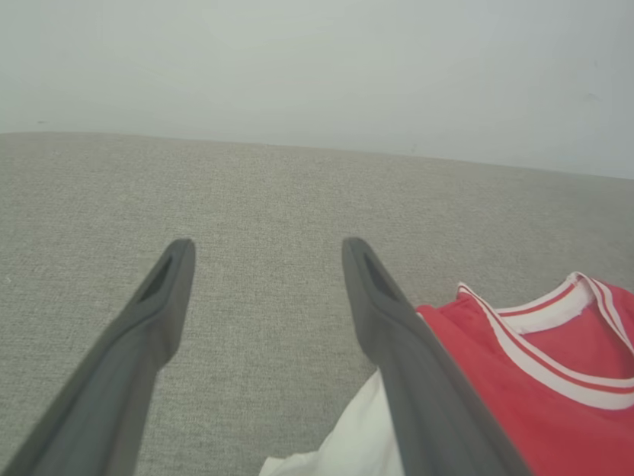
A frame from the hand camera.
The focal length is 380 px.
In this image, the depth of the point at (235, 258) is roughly twenty-eight centimetres.
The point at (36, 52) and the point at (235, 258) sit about fifty-one centimetres from each other.
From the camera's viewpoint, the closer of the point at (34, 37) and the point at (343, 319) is the point at (343, 319).
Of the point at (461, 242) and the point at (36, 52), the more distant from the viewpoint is the point at (36, 52).
